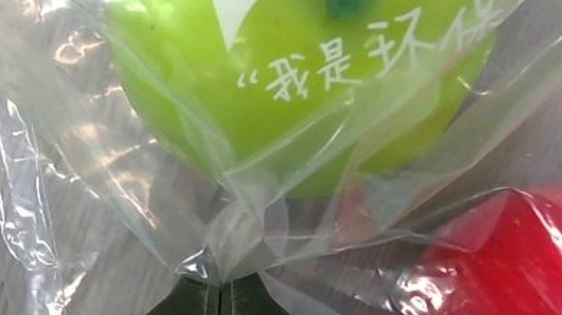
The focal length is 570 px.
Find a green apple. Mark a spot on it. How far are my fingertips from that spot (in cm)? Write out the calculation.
Where the fingertips would meet: at (220, 261), depth ≈ 14.9 cm
Green apple: at (317, 51), depth ≈ 9.5 cm
Forward = object depth − fingertip depth = 9.5 − 14.9 = -5.4 cm
Right of the fingertips ≈ 1.7 cm
Down from the fingertips ≈ -4.2 cm
Total distance = √(forward² + right² + down²) = √((-5.4)² + 1.7² + (-4.2)²) = 7.0 cm
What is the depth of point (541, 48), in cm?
15.9
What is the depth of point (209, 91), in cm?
10.0
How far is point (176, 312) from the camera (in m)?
0.10
